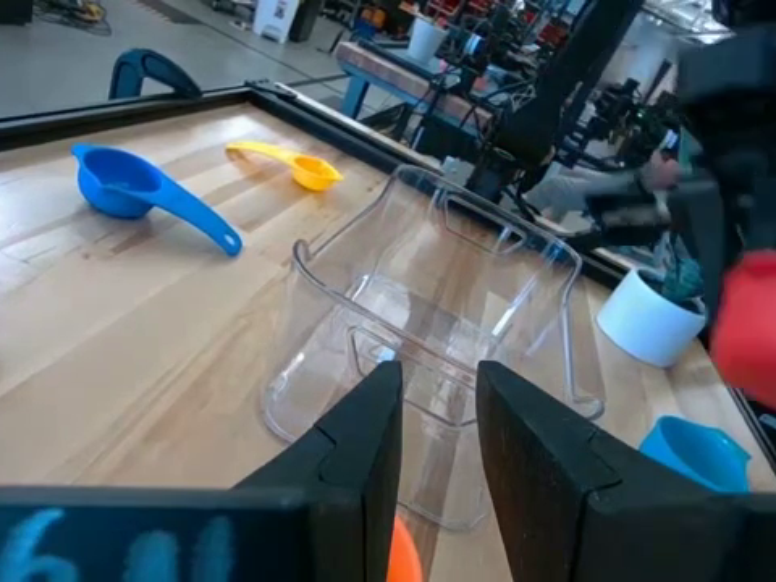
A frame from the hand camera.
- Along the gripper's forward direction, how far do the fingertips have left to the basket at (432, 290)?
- 390 millimeters more.
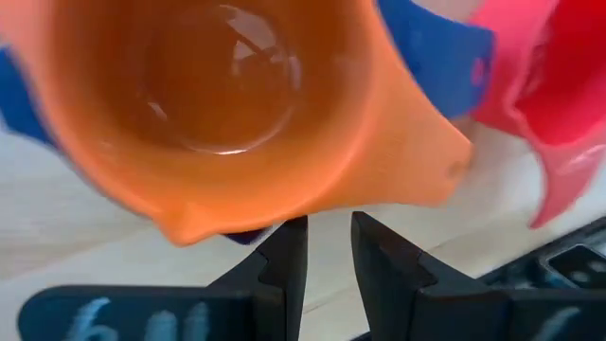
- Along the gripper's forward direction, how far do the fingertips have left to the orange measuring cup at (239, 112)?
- 26 millimeters more.
